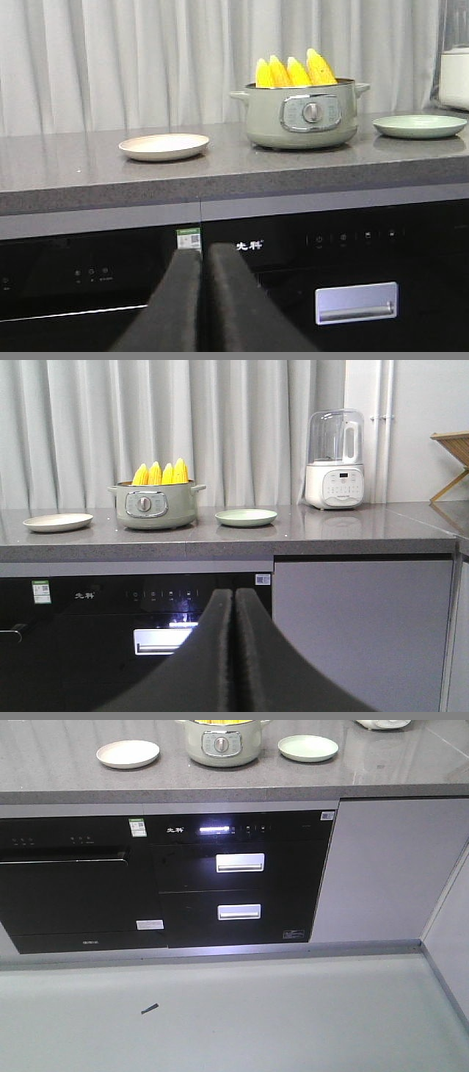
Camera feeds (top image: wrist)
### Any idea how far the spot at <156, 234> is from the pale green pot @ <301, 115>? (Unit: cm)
35.9 cm

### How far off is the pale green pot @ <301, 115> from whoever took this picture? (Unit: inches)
39.6 in

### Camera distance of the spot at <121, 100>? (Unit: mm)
1466 mm

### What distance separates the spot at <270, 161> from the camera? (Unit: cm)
98.2 cm

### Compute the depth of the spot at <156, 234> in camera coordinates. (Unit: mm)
924 mm

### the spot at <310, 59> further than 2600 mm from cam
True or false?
false

